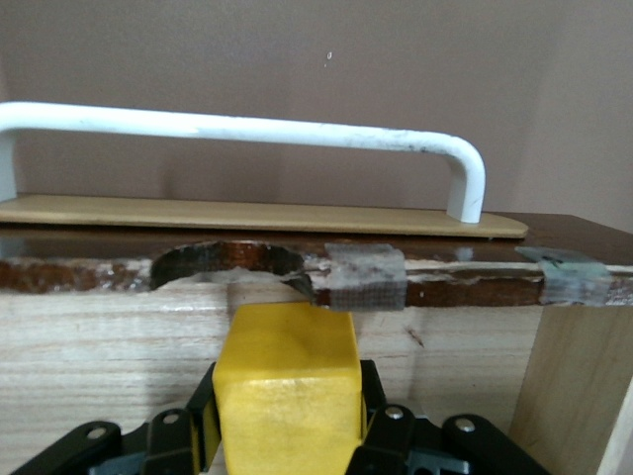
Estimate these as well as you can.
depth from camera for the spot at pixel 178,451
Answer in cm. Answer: 9.3 cm
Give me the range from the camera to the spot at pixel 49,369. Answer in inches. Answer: 6.5 in
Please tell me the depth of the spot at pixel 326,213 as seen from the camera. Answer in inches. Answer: 5.1 in
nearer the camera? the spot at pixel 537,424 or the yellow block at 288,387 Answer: The yellow block at 288,387
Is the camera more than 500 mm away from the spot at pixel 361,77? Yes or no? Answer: No
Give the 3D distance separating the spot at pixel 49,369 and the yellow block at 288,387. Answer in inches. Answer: 4.5 in
